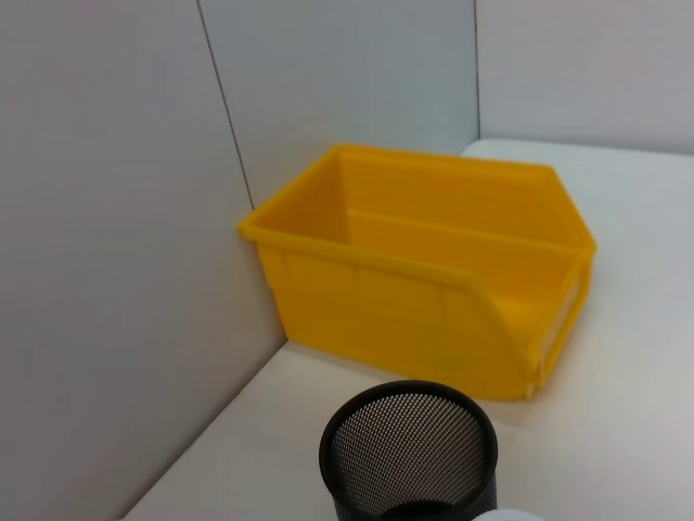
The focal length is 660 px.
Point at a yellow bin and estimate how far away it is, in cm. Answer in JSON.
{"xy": [423, 266], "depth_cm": 39.8}
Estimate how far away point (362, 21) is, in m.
0.555
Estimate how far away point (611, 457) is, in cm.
40.8
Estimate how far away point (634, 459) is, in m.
0.405
